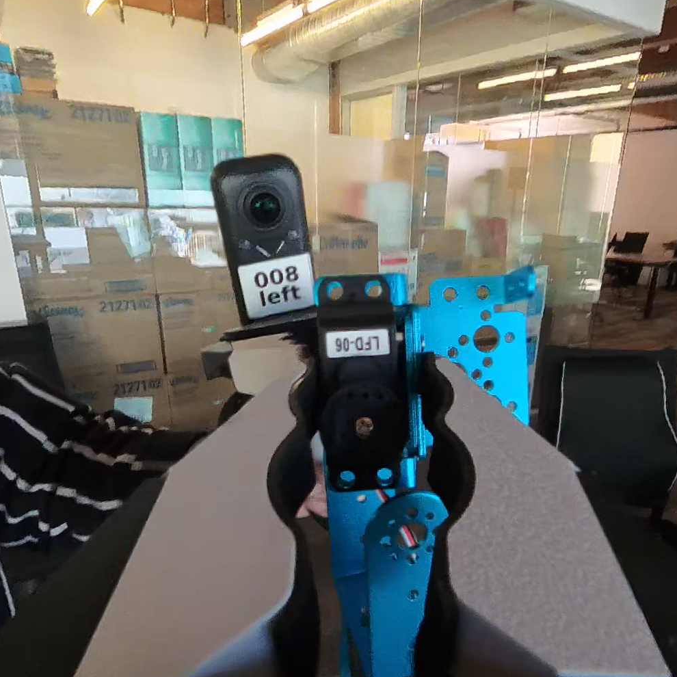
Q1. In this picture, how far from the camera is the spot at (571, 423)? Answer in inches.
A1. 66.0in

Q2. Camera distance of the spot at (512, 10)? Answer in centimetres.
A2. 344.7cm

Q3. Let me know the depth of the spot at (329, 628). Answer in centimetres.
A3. 138.0cm

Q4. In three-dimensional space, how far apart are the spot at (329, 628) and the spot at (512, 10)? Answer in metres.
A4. 3.533m

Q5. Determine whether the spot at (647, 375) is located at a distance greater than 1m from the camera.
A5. Yes

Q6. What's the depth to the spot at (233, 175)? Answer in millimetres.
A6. 283mm

